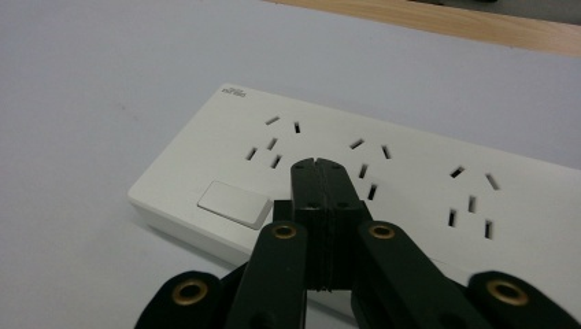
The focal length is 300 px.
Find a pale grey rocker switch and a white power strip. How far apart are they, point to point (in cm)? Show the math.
Pale grey rocker switch: at (233, 204), depth ≈ 12.0 cm
White power strip: at (382, 170), depth ≈ 12.7 cm
Gap across the image ≈ 6.4 cm
Depth gap = 12.7 - 12.0 = 0.7 cm
Distance = √(gap across the image² + depth gap²) = √(6.4² + 0.7²) = 6.4 cm
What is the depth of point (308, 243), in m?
0.08
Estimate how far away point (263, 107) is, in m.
0.16
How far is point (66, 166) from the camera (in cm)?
17.2
